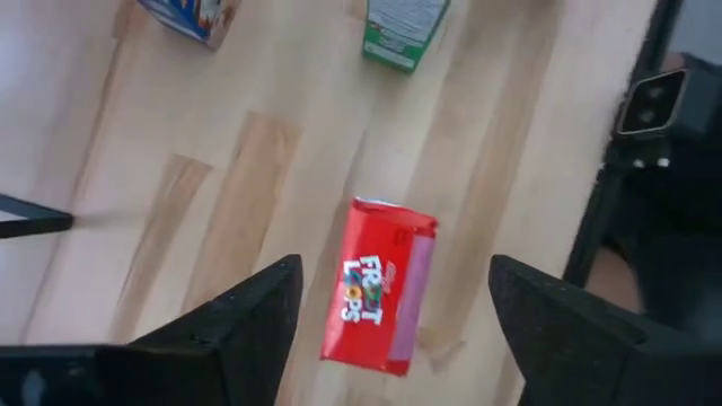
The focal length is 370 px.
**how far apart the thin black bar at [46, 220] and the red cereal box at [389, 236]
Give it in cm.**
Around 24.0 centimeters.

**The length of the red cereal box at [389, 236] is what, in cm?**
Maybe 7.1 centimeters.

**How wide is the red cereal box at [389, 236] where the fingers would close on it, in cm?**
Probably around 3.8 centimeters.

